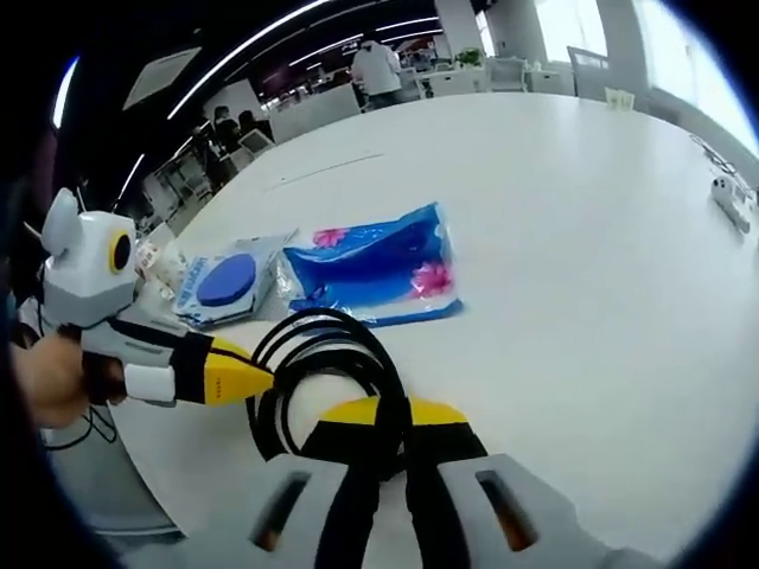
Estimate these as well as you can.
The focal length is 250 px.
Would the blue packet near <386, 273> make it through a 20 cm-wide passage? Yes.
